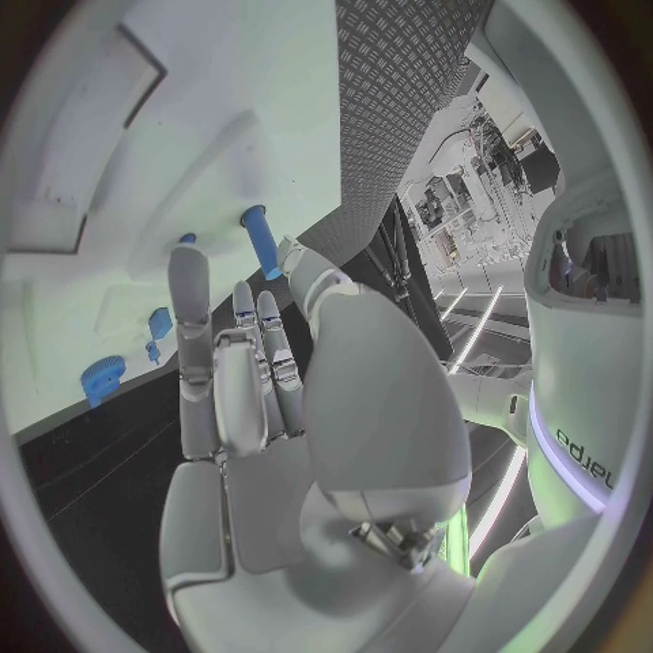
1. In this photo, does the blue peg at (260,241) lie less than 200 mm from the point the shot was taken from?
yes
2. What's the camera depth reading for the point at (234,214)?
111 mm
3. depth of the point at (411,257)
1276 mm
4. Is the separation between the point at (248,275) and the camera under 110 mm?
no
